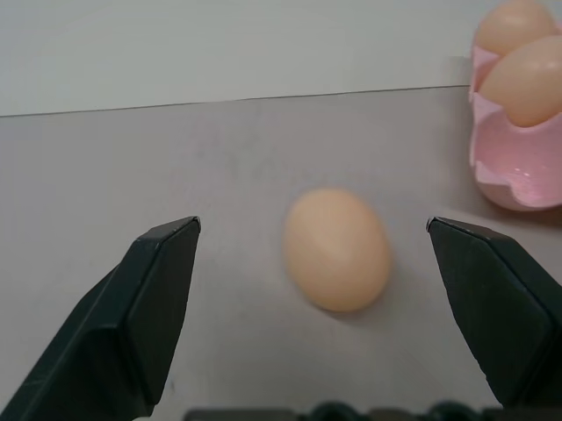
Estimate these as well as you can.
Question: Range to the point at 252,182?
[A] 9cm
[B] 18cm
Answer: [B]

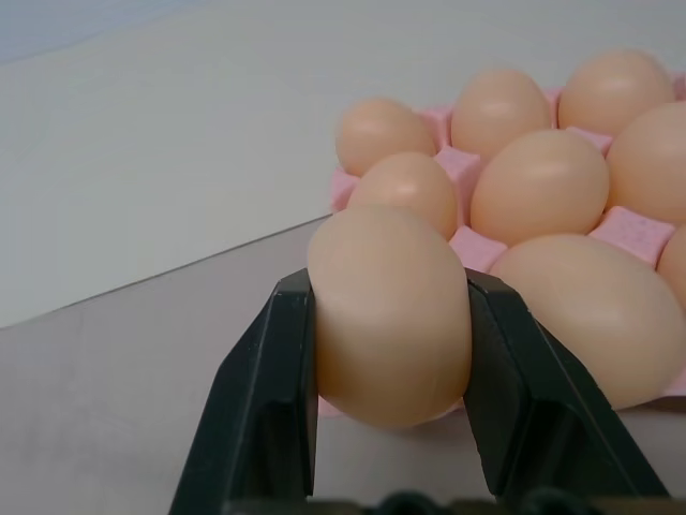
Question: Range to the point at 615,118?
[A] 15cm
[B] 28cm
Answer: [A]

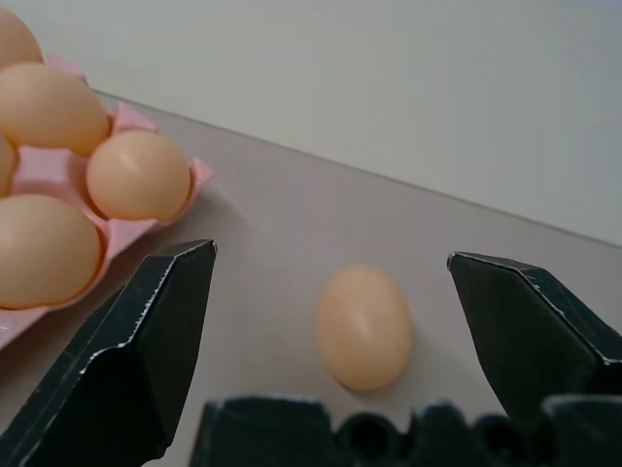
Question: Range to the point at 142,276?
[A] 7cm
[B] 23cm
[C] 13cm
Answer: [A]

